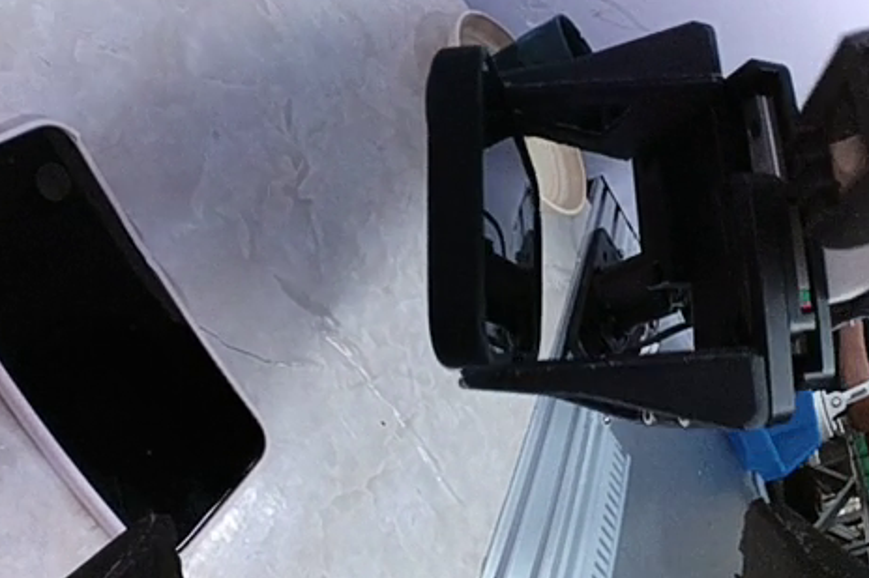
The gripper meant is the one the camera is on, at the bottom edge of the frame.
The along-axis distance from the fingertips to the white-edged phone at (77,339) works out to 9.1 cm.
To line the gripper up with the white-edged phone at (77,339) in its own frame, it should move 12.2 cm left and 2.8 cm down.
